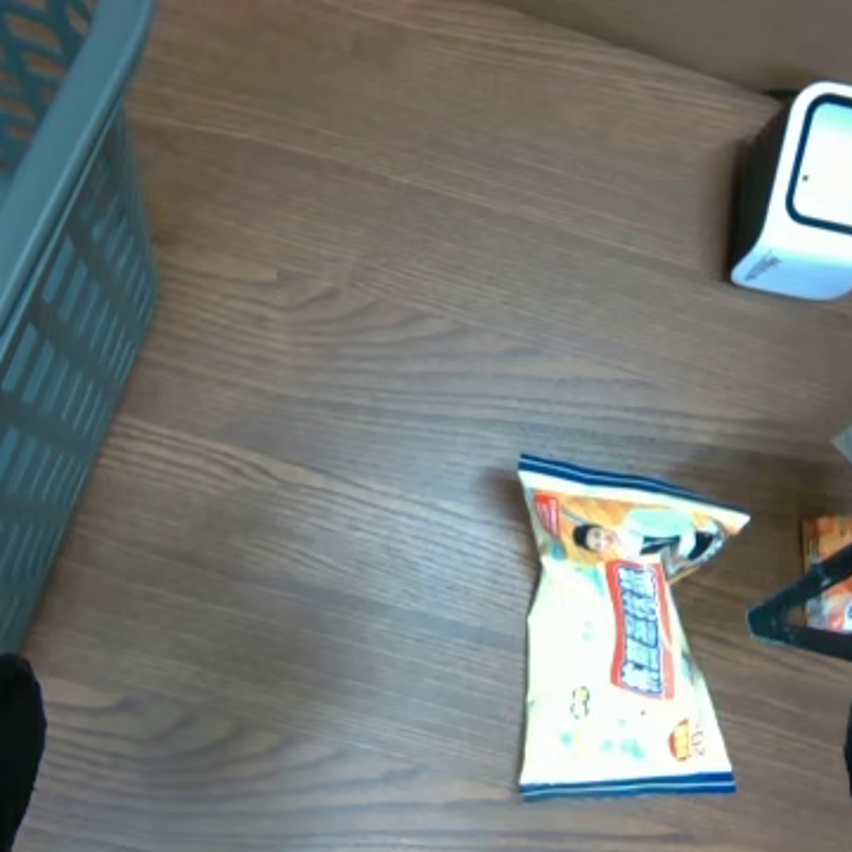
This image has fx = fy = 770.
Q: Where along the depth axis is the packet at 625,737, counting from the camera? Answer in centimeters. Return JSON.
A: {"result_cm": 47.6}
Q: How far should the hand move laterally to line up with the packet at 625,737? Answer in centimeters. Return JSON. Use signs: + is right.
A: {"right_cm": 12.1}
